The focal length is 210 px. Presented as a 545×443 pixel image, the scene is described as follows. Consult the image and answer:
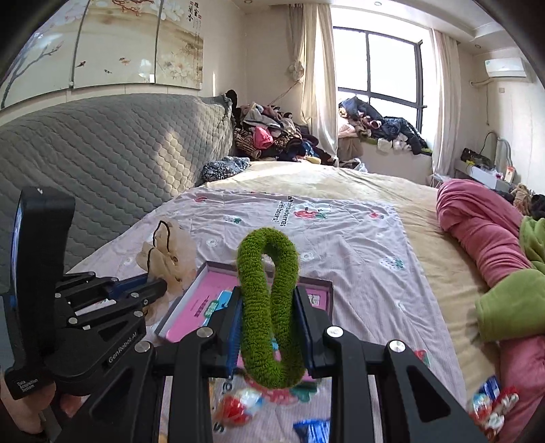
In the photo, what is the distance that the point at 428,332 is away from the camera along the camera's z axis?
1.017 ft

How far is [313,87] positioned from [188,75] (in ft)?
4.689

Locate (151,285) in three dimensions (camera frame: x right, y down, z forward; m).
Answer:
(-0.110, 0.044, 0.167)

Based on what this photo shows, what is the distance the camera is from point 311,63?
175.5 cm

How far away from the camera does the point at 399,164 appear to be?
2.243 meters

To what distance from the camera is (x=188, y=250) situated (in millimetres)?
210

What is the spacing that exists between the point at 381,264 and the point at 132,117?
1.130m

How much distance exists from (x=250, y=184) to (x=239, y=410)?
3.394ft

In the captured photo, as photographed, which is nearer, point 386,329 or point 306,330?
point 306,330

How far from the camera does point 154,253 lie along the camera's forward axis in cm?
18.6

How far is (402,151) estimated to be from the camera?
214.2 cm

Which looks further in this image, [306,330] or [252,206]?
[252,206]

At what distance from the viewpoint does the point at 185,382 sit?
49 millimetres

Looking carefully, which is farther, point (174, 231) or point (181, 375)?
point (174, 231)

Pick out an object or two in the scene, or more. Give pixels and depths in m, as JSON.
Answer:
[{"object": "beige scrunchie", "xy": [170, 259], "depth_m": 0.195}, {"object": "fuzzy green scrunchie", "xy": [267, 300], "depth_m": 0.104}]

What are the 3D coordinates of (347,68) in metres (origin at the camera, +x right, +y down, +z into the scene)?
(1.177, -2.584, 2.236)

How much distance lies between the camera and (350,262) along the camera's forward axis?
1.643 feet

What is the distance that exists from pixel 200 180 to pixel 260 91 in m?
1.775
